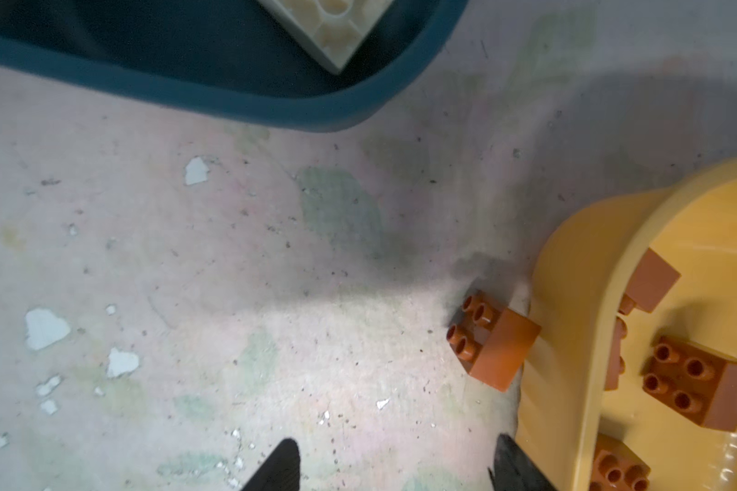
> From the middle of the image, which direction, right or left, should a sideways sweep go so that it meets the yellow container @ (734, 225) on its way to the border?
right
> With col = int(2 * x / width), which index would the brown lego @ (698, 380) get, column 0 or column 1?
column 1
> If this photo were cut into a left photo and a right photo, which one, right or left, would the yellow container @ (734, 225) mostly fit into?
right
